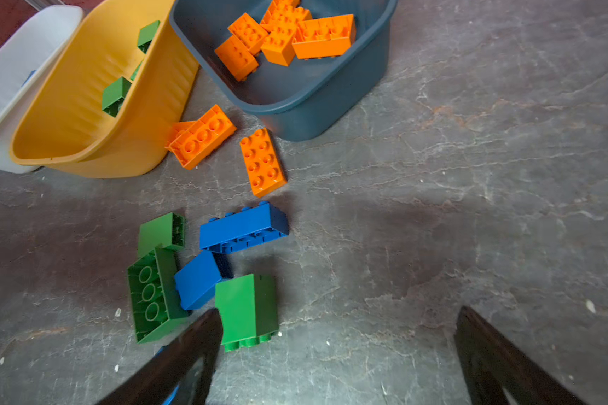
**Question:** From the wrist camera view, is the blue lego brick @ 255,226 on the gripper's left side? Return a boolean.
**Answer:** true

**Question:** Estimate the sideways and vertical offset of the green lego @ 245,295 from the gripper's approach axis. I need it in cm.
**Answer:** left by 6.1 / down by 5.1

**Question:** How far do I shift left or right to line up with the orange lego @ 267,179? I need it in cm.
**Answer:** left by 6.1

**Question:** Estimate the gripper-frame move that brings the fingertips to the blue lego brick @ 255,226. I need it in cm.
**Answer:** left by 6.0 / down by 2.1 / forward by 9.1

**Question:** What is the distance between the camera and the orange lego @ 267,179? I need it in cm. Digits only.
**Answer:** 22.4

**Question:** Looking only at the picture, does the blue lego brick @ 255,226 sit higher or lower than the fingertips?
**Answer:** higher

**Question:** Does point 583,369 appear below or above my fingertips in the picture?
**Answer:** below

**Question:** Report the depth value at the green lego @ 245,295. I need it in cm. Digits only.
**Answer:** 16.7

